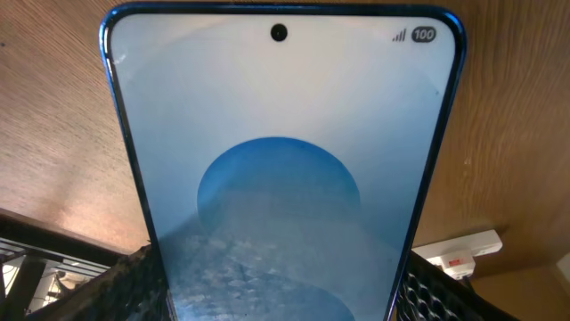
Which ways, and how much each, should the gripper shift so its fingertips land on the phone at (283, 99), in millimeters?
Go 1 millimeter to the right, 56 millimeters up and 5 millimeters back.
